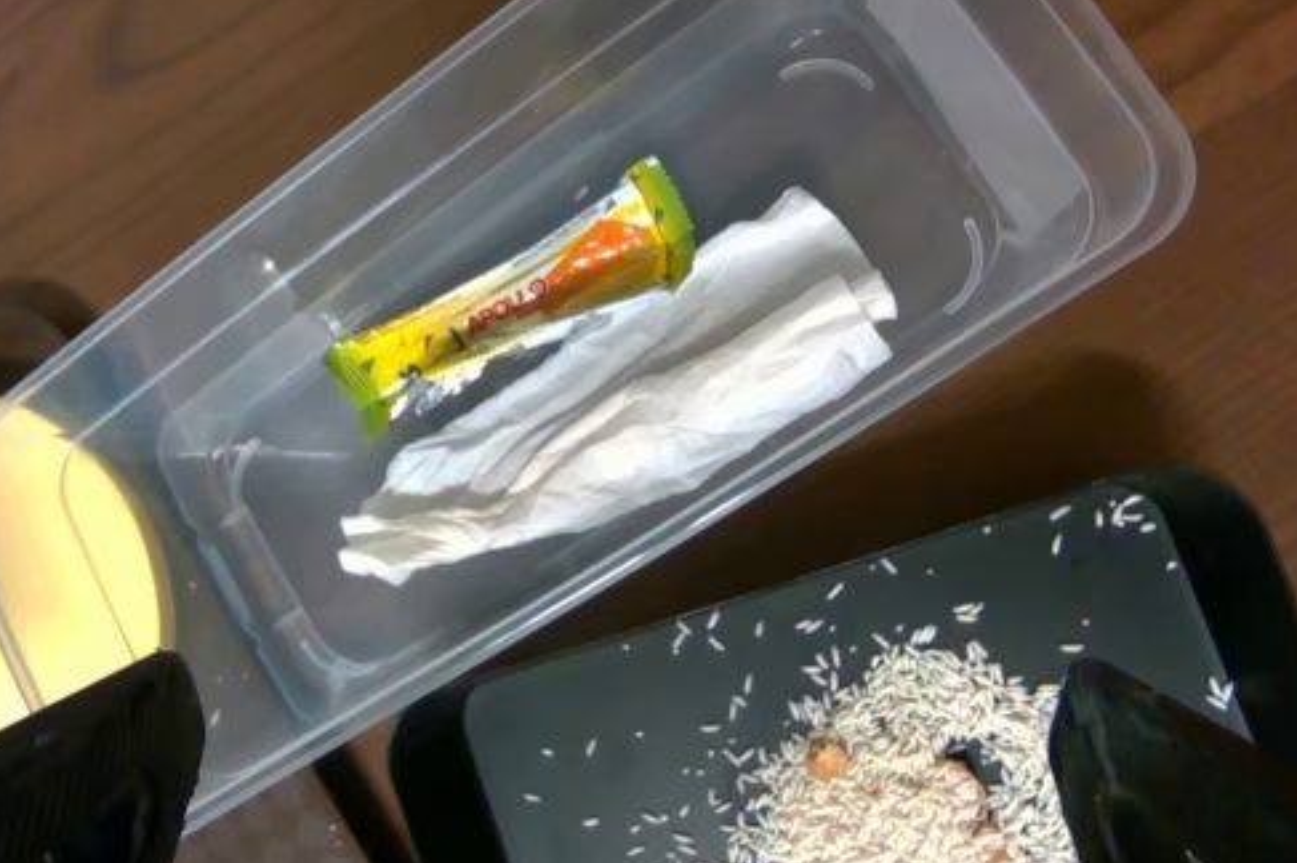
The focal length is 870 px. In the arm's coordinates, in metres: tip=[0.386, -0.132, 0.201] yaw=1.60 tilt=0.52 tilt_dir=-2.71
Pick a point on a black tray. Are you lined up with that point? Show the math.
Black tray: at (1170, 595)
Where the gripper would land: (752, 544)
Gap right in the picture ~ 0.131 m
Gap up in the picture ~ -0.013 m
Picture right, in the arm's axes = (cos(yaw), sin(yaw)) = (cos(1.60), sin(1.60)) = (-0.029, 1.000)
Picture up, in the arm's axes = (-sin(yaw), cos(yaw)) = (-1.000, -0.029)
Move = gap right * picture right + gap up * picture up = 0.131 * (-0.029, 1.000) + (-0.013) * (-1.000, -0.029) = (0.009, 0.131) m
Goal = tip + move = (0.386, -0.132) + (0.009, 0.131) = (0.395, -0.001) m
Length of the move = sqrt(0.009**2 + 0.131**2) = 0.131 m
Lined up (within 0.02 m)? 0.131 >= 0.02, so no
